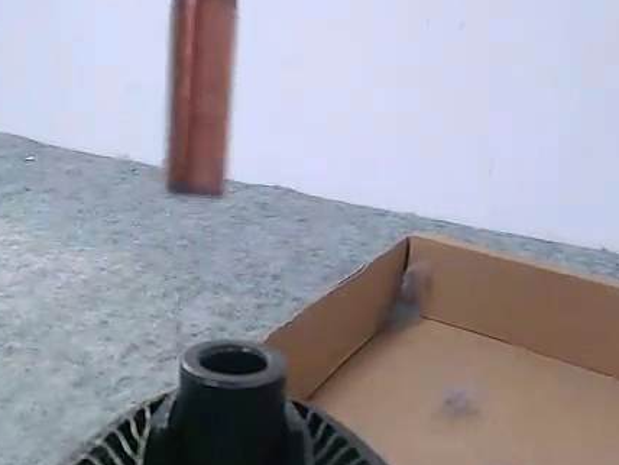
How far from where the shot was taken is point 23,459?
21.8 cm

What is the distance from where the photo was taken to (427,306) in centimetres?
31.0

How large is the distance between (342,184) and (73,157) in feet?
0.830

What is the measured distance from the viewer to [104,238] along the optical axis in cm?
40.2

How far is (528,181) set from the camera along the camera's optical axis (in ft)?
1.361

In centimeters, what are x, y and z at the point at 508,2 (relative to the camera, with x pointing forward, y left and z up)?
(38.9, -11.3, 13.0)

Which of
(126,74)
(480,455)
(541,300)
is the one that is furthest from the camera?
(126,74)

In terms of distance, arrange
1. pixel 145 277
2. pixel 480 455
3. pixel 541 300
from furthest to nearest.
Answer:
1. pixel 145 277
2. pixel 541 300
3. pixel 480 455

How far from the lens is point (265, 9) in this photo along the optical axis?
1.515ft

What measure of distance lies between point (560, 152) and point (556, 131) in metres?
0.013

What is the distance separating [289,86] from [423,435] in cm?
29.9

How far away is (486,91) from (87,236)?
0.859 ft

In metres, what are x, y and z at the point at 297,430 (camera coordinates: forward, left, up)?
(0.116, 0.002, -0.036)

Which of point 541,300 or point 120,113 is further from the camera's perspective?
point 120,113

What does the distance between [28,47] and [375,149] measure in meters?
0.340

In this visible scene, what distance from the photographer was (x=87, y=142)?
585 millimetres

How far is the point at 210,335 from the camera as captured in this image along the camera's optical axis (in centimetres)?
29.9

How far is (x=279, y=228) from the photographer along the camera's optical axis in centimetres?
42.9

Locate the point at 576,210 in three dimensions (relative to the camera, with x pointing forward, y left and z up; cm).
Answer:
(40.7, -16.1, 1.3)

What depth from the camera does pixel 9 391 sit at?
25.3 cm

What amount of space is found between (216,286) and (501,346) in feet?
0.483

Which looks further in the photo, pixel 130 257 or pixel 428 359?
pixel 130 257

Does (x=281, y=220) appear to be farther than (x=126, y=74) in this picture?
No
